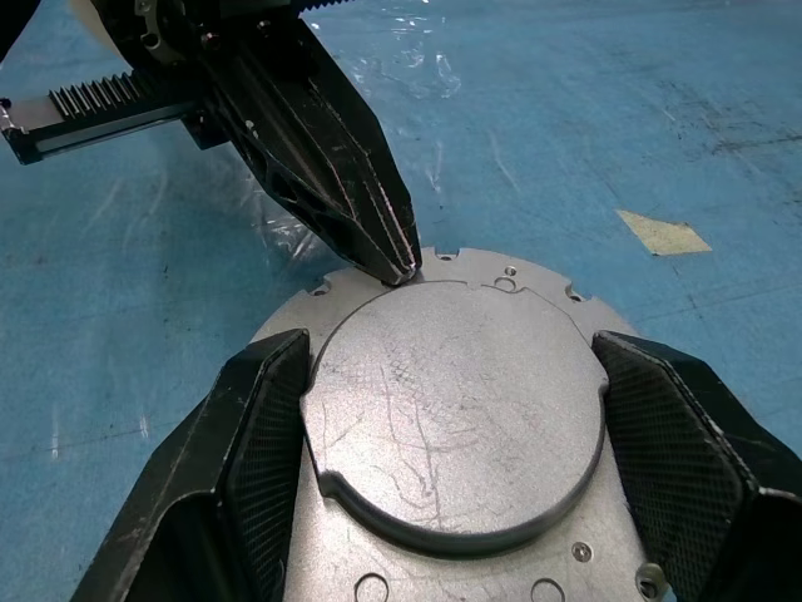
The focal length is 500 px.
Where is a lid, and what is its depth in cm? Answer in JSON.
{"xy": [458, 406], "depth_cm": 8.5}
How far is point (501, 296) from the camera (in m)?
0.104
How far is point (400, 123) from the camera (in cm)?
24.6
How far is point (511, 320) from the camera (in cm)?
9.9
